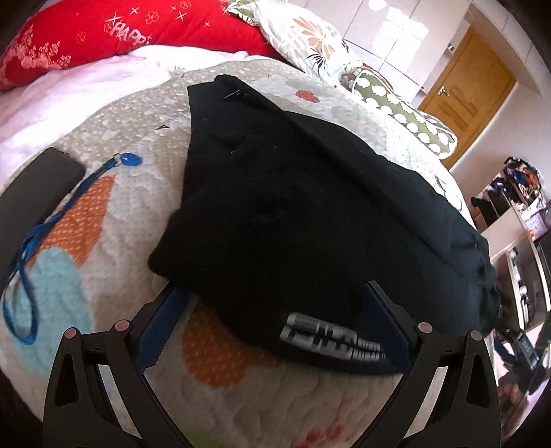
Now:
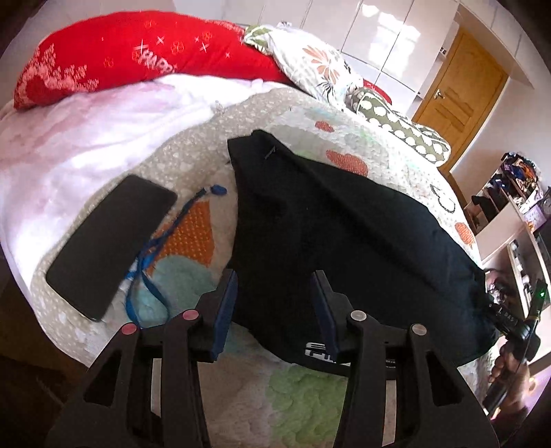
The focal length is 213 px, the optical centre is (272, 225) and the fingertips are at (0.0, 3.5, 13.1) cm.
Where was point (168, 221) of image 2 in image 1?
[65, 202]
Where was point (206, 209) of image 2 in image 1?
[109, 185]
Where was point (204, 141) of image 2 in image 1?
[144, 105]
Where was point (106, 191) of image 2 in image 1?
[23, 169]
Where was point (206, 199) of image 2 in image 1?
[114, 172]
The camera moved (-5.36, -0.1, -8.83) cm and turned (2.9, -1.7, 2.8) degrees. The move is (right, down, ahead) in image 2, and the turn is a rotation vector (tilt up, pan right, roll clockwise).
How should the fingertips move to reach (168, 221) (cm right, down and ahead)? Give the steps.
Same point in image 1: (65, 202)
Lens distortion: too large to triangulate
Depth by eye ≈ 19.6 cm
Right of the camera ≈ -10.4 cm
Down from the camera ≈ -0.4 cm
Offset = (right, down, depth) - fingertips = (-10.4, -0.4, 19.6) - (0.0, 3.5, 13.1) = (-10.4, -3.9, 6.5) cm
If I closed now, would that point be between the fingertips? no
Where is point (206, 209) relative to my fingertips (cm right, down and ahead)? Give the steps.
Same point in image 1: (109, 185)
Lens distortion: too large to triangulate
Depth by eye ≈ 21.8 cm
Right of the camera ≈ -7.0 cm
Down from the camera ≈ -1.7 cm
Offset = (right, down, depth) - fingertips = (-7.0, -1.7, 21.8) - (0.0, 3.5, 13.1) = (-7.0, -5.2, 8.7) cm
If I closed now, would that point be between the fingertips? no
